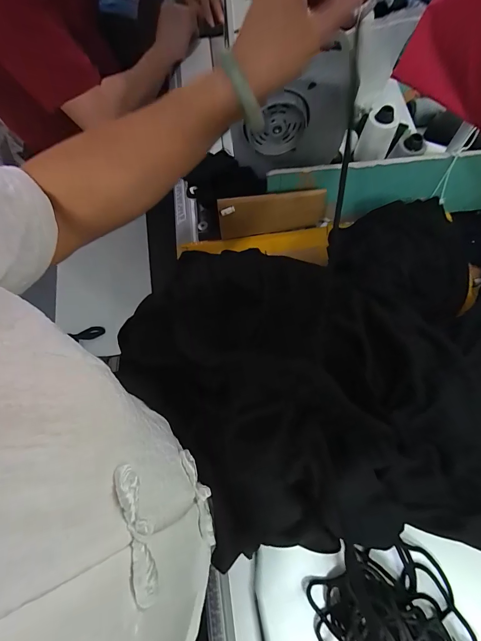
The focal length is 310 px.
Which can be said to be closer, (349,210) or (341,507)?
(341,507)

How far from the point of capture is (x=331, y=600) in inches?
16.17

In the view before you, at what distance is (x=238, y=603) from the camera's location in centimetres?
42.6

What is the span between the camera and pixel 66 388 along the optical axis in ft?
0.606

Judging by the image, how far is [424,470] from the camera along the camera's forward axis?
1.212ft

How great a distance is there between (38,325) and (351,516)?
0.402 m

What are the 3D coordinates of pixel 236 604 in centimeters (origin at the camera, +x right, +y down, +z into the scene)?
(-0.5, 39.2, 42.6)

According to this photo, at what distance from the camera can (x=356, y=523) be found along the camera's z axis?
0.389 meters

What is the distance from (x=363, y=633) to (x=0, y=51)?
1.128 metres

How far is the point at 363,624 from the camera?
37.6 centimetres

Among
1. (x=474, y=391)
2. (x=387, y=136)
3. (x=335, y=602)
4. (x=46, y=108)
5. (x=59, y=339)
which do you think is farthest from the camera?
(x=46, y=108)

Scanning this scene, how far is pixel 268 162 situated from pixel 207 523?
527 millimetres

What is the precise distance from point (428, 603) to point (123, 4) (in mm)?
1861

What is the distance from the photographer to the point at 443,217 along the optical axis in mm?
523

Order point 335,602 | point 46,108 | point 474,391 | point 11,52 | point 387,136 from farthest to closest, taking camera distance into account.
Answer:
point 46,108
point 11,52
point 387,136
point 335,602
point 474,391

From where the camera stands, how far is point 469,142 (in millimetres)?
480

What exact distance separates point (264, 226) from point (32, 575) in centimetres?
51.7

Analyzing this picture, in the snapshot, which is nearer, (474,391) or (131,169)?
(131,169)

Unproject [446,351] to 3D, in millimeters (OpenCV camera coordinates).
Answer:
(244, 37, 365)

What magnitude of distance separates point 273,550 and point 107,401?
397mm

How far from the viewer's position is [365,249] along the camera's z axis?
476mm

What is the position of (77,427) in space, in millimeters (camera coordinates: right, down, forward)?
(-95, 62, 180)

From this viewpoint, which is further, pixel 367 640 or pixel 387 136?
pixel 387 136
